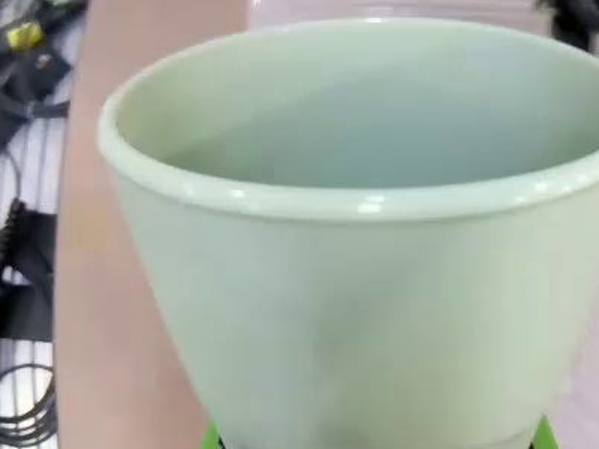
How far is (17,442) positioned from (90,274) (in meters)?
0.301

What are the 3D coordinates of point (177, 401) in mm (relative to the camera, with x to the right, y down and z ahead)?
(-87, 121, 356)

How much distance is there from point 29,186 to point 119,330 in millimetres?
280

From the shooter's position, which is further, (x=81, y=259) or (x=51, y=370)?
(x=51, y=370)

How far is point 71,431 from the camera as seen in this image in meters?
0.365

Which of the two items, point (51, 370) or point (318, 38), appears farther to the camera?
point (51, 370)

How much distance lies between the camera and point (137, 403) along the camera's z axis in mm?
360

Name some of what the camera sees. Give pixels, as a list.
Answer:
- mint cup [370,273]

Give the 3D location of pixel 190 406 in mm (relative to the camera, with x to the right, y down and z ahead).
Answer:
(-77, 123, 354)

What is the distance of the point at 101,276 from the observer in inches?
14.82

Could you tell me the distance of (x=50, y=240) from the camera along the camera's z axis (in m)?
0.528

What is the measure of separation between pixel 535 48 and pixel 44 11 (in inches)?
24.73

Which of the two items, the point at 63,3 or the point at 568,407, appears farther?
the point at 63,3

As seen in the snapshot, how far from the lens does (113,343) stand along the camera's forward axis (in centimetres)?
36.8

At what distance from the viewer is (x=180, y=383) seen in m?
0.357

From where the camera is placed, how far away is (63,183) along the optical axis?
39.1 centimetres

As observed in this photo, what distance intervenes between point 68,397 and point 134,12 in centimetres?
30.0

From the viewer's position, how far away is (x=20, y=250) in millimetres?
523
